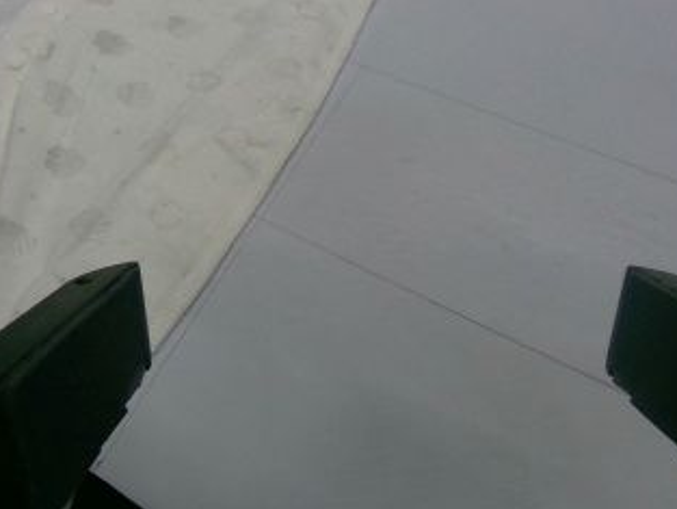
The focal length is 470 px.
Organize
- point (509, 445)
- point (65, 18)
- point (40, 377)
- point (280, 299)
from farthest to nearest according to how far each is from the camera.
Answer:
point (65, 18) → point (280, 299) → point (509, 445) → point (40, 377)

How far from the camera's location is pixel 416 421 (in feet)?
0.52

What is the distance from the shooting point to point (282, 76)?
0.721 feet

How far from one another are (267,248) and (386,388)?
7.1cm

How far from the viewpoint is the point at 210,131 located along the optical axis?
20.8cm

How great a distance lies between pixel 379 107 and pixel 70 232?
0.14 metres

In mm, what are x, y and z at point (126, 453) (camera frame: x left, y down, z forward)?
(72, 68, 159)

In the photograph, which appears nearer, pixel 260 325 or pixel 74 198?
pixel 260 325

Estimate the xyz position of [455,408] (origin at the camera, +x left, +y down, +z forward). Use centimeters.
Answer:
(-4.0, 5.3, 16.1)

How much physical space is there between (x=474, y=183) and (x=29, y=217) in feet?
0.60

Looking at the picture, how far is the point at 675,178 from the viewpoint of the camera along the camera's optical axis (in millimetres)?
193

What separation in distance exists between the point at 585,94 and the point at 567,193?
0.05 metres

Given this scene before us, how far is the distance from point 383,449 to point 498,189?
0.11m

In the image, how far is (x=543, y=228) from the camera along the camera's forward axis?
0.612ft

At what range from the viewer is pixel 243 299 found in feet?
0.59

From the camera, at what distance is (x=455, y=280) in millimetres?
179

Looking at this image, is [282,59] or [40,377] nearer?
[40,377]

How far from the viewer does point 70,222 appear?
0.19 meters

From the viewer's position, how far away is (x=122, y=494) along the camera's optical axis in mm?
153

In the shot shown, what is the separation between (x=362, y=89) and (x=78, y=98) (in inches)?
5.19

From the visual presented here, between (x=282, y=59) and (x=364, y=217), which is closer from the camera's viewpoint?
(x=364, y=217)

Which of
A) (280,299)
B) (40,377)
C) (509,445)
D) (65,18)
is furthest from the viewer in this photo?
(65,18)

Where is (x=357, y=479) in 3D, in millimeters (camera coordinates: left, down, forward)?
(-6, 74, 153)
